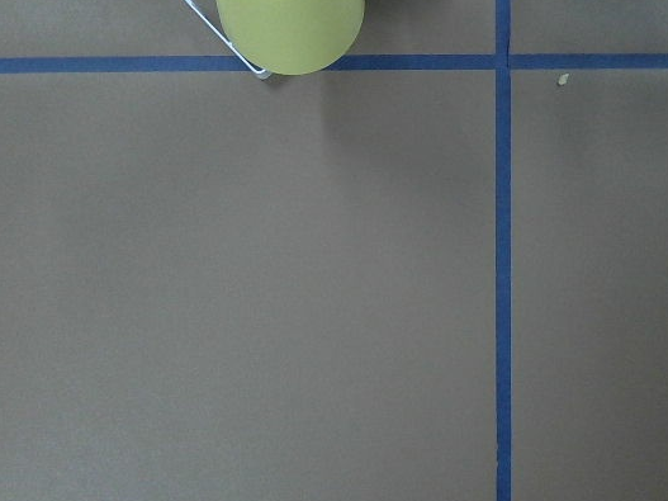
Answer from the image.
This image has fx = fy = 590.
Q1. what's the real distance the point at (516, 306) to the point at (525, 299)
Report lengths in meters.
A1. That's roughly 0.007 m.

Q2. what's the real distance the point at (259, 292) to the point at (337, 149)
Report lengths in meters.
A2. That's roughly 0.108 m.

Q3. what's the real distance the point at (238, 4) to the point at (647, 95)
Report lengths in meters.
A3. That's roughly 0.277 m.

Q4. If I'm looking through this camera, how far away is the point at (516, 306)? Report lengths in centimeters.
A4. I'd say 38.5 cm.

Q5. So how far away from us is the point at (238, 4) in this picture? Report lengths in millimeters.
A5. About 248 mm.

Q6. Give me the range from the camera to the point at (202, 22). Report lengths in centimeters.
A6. The camera is 38.9 cm from the point at (202, 22).

